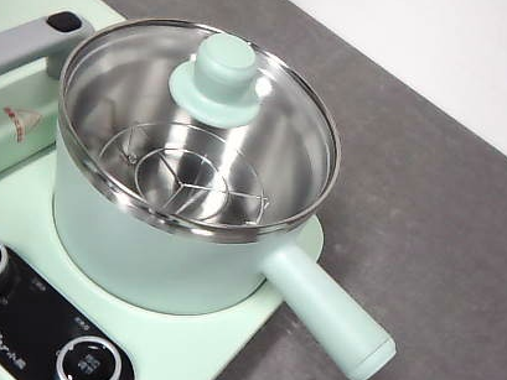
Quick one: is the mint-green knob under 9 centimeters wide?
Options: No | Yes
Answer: Yes
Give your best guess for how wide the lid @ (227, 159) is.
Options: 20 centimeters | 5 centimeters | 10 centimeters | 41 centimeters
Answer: 10 centimeters
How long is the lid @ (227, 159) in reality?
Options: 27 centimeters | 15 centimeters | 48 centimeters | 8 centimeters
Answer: 15 centimeters
